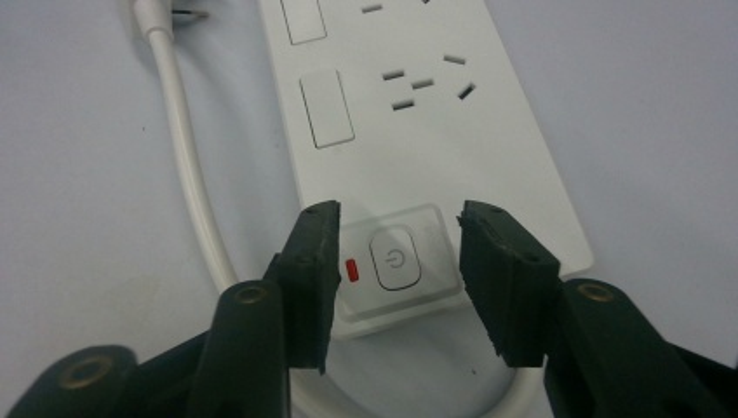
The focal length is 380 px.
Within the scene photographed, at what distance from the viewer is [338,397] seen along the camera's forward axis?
5.03 inches

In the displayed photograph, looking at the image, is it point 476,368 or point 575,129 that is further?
point 575,129

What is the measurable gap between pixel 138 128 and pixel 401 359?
144mm

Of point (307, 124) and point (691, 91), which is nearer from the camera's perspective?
point (307, 124)

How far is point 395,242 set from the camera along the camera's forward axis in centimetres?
11.6

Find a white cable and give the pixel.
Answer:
(187, 148)

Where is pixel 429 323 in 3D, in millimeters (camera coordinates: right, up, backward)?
(21, -40, -134)

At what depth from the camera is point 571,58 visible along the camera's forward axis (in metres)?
0.164

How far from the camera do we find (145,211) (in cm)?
15.0

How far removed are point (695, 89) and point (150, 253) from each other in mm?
231

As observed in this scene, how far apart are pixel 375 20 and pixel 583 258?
11.2 cm

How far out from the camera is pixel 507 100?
13.2 centimetres

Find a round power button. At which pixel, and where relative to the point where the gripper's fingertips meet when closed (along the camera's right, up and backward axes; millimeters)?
[395,260], offset (-1, -9, -1)

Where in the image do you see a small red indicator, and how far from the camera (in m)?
(350,270), 0.114 m

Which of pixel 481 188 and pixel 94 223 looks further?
pixel 94 223

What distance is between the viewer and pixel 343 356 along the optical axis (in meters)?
0.132

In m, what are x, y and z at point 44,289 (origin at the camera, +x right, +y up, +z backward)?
(-0.123, -0.031, -0.142)

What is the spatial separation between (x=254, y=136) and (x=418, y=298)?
0.096 meters

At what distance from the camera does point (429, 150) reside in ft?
0.418

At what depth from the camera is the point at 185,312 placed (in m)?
0.138
